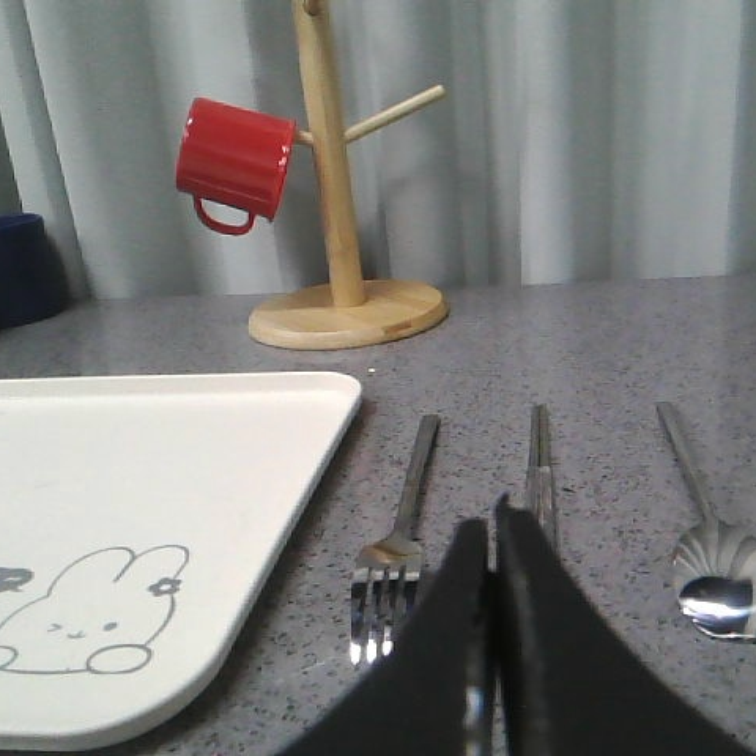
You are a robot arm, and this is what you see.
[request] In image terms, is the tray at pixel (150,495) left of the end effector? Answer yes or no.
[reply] yes
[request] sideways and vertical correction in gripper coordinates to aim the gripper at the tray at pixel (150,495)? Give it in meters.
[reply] Move the gripper 0.16 meters left and 0.11 meters down.
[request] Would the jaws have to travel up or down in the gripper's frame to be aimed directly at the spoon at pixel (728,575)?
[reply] Shift down.
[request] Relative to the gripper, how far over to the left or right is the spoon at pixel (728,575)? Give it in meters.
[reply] 0.08 meters right, approximately.
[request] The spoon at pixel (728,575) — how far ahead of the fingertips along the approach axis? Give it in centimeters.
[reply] Approximately 13 centimeters.
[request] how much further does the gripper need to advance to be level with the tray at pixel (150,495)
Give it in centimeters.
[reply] 21 centimeters or so.
